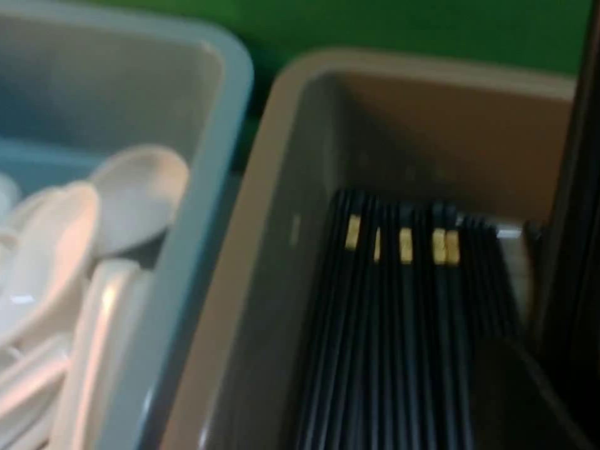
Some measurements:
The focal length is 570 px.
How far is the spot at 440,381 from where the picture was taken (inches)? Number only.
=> 10
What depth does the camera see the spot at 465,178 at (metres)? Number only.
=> 0.30
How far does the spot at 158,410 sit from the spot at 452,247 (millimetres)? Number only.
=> 172
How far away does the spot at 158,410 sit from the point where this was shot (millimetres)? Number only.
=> 186
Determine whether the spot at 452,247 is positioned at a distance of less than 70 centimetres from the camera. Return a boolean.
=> true
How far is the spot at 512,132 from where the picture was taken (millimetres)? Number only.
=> 272
